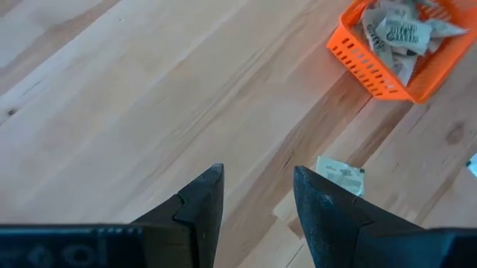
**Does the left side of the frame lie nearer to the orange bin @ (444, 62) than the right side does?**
No.

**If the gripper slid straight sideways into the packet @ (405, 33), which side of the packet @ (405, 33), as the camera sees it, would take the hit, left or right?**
Left.

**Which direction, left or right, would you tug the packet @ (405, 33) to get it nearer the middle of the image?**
Left.

